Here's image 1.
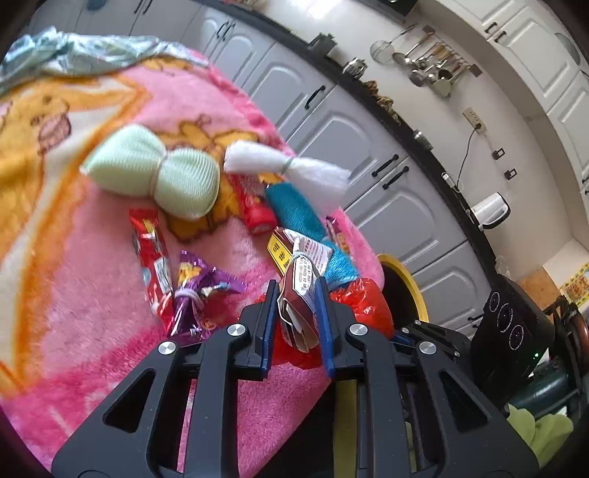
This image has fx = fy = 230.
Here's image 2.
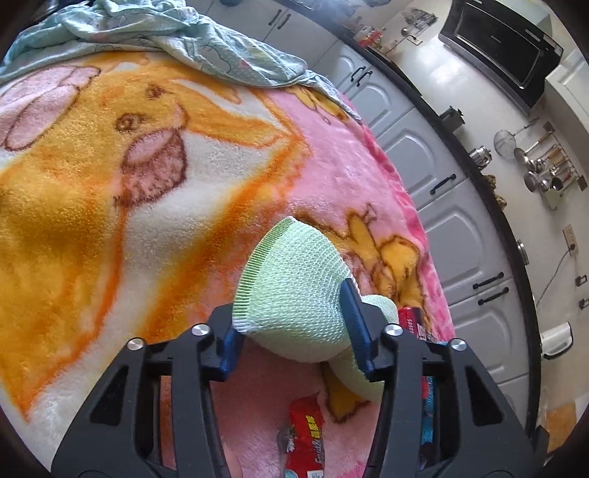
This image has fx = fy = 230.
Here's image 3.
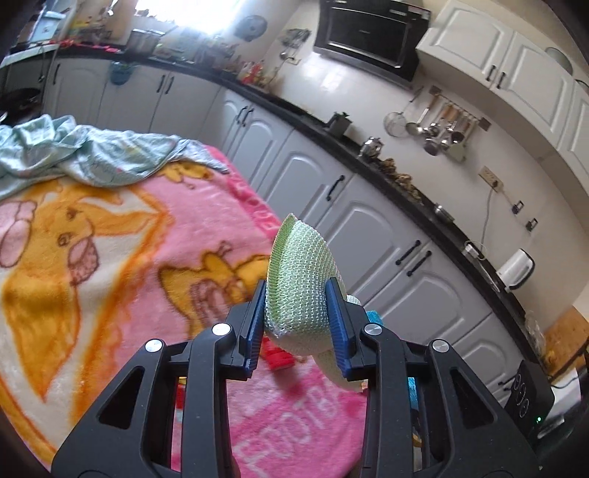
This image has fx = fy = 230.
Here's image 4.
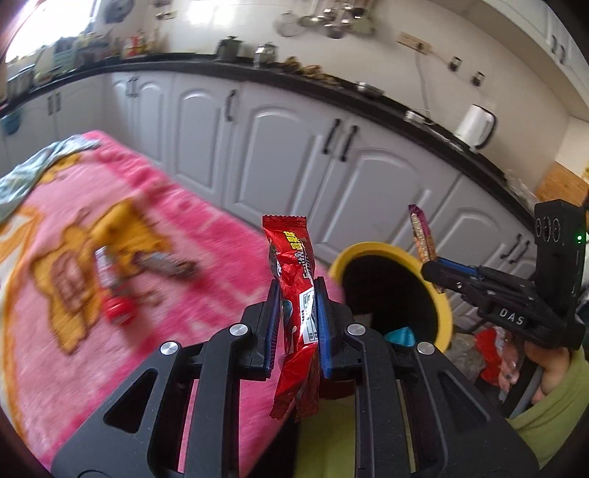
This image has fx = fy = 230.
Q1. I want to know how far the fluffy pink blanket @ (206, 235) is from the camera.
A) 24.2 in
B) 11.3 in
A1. B

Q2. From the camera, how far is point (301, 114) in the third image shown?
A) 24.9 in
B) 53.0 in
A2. B

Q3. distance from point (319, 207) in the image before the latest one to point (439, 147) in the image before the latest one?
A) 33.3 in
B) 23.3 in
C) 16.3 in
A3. A

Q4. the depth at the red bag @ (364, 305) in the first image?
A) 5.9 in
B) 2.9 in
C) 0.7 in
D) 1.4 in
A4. A

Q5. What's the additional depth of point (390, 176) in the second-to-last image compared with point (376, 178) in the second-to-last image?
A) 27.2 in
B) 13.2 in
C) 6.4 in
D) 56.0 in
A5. B

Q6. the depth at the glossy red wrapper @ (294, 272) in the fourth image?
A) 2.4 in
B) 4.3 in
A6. B

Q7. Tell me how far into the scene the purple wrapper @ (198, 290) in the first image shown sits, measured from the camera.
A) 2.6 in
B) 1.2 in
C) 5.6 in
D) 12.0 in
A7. C

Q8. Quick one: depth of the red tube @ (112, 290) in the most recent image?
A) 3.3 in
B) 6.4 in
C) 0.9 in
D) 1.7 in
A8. B

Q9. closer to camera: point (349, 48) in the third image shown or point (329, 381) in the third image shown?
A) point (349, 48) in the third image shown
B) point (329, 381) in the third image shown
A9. B

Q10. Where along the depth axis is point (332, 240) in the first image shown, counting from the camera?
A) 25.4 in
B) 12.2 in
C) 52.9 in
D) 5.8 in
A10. B

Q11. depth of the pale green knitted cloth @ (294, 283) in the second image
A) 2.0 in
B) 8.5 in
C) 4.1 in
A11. C

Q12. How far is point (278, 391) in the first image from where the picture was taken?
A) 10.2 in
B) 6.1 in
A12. B

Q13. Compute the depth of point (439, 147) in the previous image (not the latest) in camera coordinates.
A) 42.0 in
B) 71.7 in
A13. A

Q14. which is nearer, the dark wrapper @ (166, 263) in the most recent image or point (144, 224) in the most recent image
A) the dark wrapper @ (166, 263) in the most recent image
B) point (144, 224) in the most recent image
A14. A

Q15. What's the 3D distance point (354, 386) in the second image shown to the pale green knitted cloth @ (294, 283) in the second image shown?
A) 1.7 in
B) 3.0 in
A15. B

